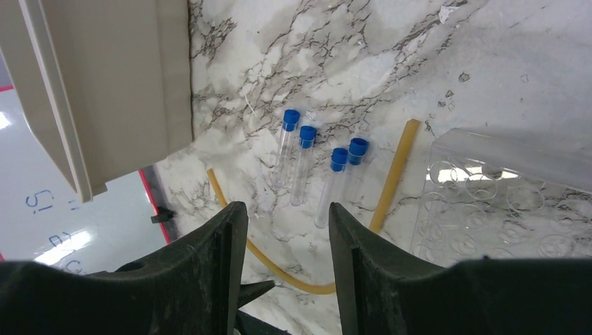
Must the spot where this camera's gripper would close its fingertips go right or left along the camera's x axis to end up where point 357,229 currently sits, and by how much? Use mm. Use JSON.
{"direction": "right", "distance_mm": 25}

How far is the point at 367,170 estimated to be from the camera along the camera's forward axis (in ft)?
0.780

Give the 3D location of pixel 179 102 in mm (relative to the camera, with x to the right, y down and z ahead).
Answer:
(-142, -80, 361)

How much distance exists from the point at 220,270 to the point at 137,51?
10.84 inches

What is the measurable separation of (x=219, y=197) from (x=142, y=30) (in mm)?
214

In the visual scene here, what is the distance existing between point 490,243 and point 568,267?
0.616ft

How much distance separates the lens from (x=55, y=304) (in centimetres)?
3.7

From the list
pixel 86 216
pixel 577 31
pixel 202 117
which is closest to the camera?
pixel 577 31

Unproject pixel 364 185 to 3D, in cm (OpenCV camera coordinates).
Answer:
(5.3, 1.3, 24.4)

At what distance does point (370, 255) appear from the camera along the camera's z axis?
8.0cm

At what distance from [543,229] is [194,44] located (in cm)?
35.3

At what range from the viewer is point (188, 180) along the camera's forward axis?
464mm

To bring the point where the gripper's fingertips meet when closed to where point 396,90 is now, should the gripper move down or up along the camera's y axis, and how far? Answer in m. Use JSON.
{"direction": "up", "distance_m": 0.071}

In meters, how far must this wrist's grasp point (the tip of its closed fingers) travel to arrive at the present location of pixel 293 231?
0.184

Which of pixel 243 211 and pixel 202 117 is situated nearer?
pixel 243 211

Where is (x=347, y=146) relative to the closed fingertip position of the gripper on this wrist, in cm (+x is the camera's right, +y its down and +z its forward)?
(4.5, -3.7, 9.5)

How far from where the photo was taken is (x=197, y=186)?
0.449 meters

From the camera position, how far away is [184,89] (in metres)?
0.360

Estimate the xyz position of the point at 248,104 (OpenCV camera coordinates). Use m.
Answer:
(-0.051, -0.066, 0.310)

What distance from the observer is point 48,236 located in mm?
537

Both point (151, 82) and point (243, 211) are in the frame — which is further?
point (151, 82)

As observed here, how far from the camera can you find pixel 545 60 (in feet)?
0.479

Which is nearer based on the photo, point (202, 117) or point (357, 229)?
point (357, 229)

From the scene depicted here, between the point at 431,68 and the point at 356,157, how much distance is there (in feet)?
0.260

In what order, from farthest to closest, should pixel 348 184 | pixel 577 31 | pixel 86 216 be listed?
1. pixel 86 216
2. pixel 348 184
3. pixel 577 31

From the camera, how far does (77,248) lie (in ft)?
1.799

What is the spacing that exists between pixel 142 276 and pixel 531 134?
0.189m
